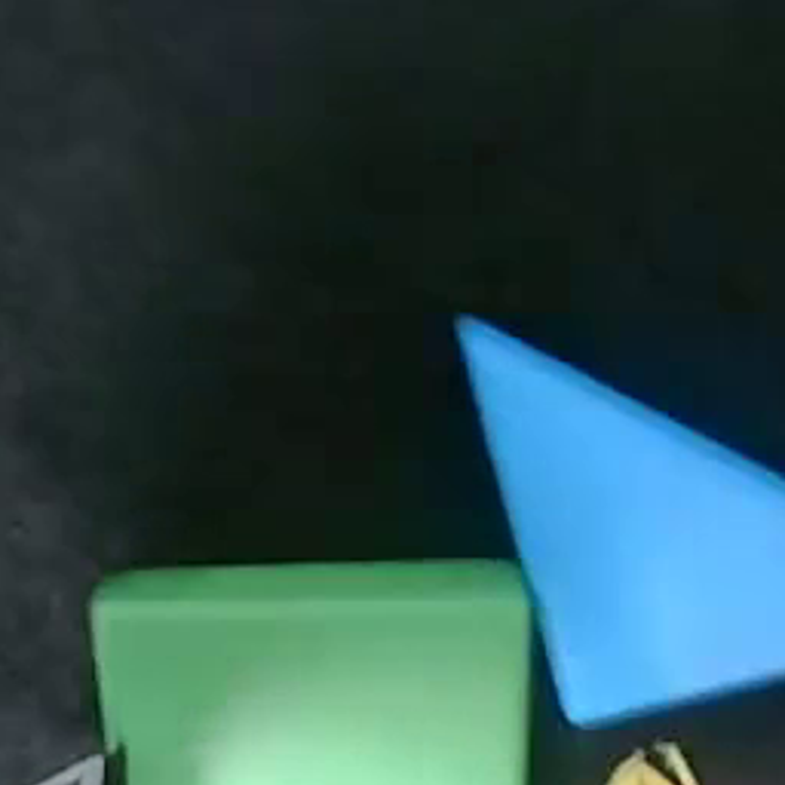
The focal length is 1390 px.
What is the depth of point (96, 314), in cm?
11.4
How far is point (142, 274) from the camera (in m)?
0.113
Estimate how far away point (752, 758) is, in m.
0.124
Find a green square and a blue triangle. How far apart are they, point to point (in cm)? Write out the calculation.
Green square: at (317, 762), depth: about 11.5 cm
Blue triangle: at (688, 550), depth: about 10.8 cm
Difference in the image plane: about 3.3 cm
Depth difference = 11.5 - 10.8 = 0.7 cm
Distance = sqrt(difference in the image plane^2 + depth difference^2) = sqrt(3.3^2 + 0.7^2) = 3.4 cm
